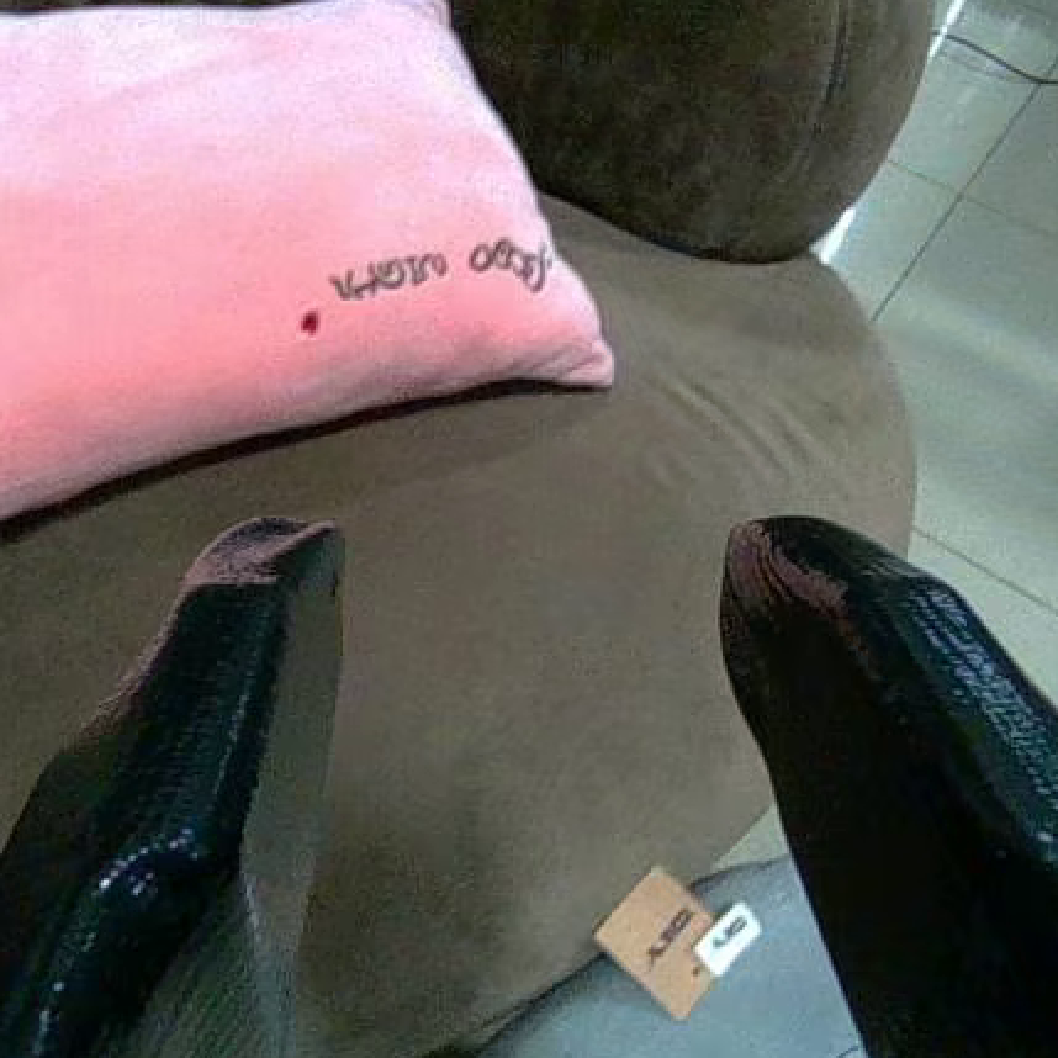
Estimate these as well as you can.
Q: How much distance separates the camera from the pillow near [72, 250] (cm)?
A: I'd say 43.6 cm.
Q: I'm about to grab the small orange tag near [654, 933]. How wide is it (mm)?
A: I'd say 49 mm.
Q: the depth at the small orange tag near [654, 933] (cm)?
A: Around 43.5 cm.
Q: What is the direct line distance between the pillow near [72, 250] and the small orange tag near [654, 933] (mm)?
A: That's roughly 388 mm.
